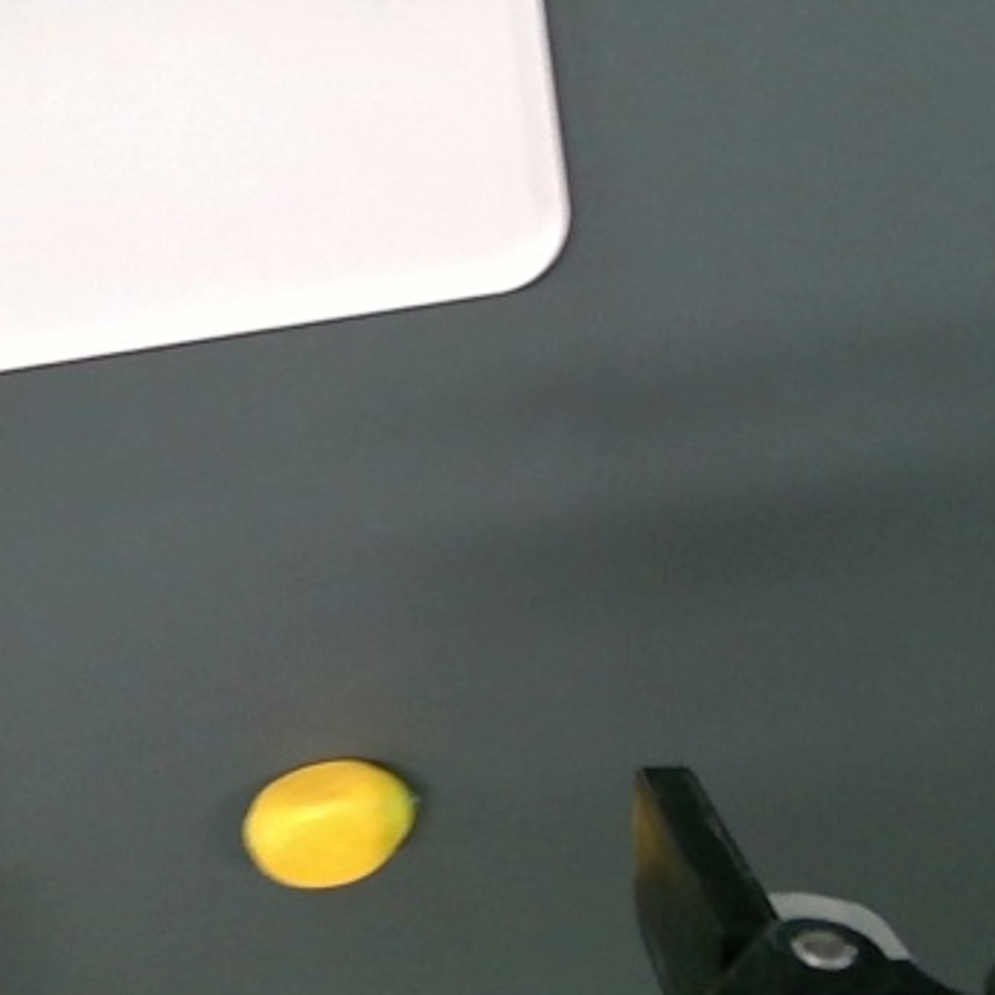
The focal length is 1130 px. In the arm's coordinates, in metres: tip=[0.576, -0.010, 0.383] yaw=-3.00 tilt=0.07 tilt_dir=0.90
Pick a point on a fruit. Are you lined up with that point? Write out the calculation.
Fruit: pixel (330, 824)
Going straight down, the gripper lands at: (389, 356)
Error right in the image ~ -0.030 m
Error up in the image ~ -0.227 m
Image right, in the arm's axes = (cos(yaw), sin(yaw)) = (cos(-3.00), sin(-3.00)) = (-0.990, -0.141)
Image up, in the arm's axes = (-sin(yaw), cos(yaw)) = (0.141, -0.990)
Move = error right * image right + error up * image up = -0.030 * (-0.990, -0.141) + (-0.227) * (0.141, -0.990) = (-0.002, 0.229) m
New position = tip + move = (0.576, -0.010) + (-0.002, 0.229) = (0.574, 0.219) m
Length of the move = sqrt((-0.002)**2 + 0.229**2) = 0.229 m
Lined up (within 0.02 m)? 0.229 >= 0.02, so no
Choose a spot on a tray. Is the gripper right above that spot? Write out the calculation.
Tray: pixel (112, 39)
Going straight down, the gripper lands at: (389, 356)
Error right in the image ~ -0.122 m
Error up in the image ~ 0.145 m
Image right, in the arm's axes = (cos(yaw), sin(yaw)) = (cos(-3.00), sin(-3.00)) = (-0.990, -0.141)
Image up, in the arm's axes = (-sin(yaw), cos(yaw)) = (0.141, -0.990)
Move = error right * image right + error up * image up = -0.122 * (-0.990, -0.141) + 0.145 * (0.141, -0.990) = (0.141, -0.126) m
New position = tip + move = (0.576, -0.010) + (0.141, -0.126) = (0.717, -0.136) m
Length of the move = sqrt(0.141**2 + (-0.126)**2) = 0.189 m
Lined up (within 0.02 m)? 0.189 >= 0.02, so no
